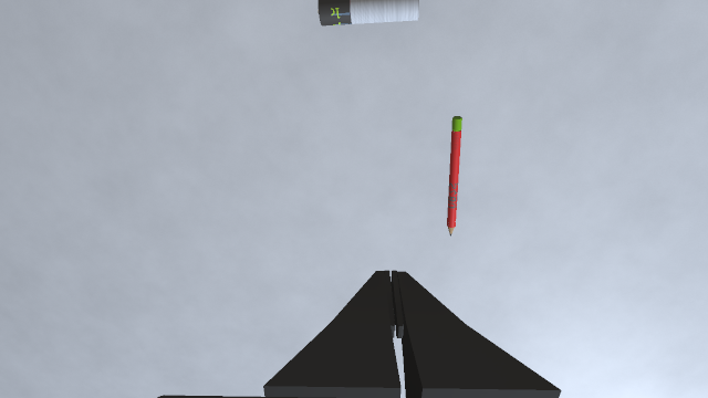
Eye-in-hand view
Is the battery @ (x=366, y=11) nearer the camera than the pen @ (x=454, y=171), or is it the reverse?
The battery
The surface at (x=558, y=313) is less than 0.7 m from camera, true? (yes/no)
Yes
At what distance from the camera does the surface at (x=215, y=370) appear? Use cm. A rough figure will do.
Approximately 49 cm
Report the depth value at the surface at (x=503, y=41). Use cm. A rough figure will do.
Approximately 31 cm
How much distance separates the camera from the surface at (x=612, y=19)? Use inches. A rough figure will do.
Approximately 12 in
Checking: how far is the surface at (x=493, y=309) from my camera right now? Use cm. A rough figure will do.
Approximately 42 cm
